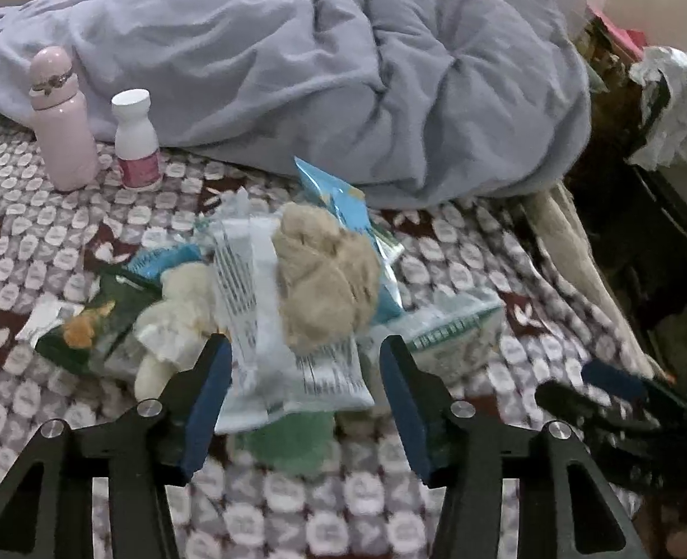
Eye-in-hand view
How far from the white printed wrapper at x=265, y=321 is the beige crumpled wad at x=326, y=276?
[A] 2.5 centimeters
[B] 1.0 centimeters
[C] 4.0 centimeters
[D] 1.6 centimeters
[C] 4.0 centimeters
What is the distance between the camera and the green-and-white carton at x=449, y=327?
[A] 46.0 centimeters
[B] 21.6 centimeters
[B] 21.6 centimeters
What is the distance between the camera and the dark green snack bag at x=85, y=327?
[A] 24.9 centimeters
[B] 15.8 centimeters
[B] 15.8 centimeters
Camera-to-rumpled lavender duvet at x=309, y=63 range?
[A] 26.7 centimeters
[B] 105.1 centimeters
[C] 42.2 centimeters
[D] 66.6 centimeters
[A] 26.7 centimeters
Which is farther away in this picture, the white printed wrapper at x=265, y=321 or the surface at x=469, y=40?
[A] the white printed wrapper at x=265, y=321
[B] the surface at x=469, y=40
[B] the surface at x=469, y=40
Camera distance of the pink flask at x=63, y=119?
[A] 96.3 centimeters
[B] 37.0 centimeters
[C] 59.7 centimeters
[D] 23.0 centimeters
[D] 23.0 centimeters
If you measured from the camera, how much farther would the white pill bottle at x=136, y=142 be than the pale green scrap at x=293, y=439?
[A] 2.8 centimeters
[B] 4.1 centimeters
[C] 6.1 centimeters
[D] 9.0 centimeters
[D] 9.0 centimeters
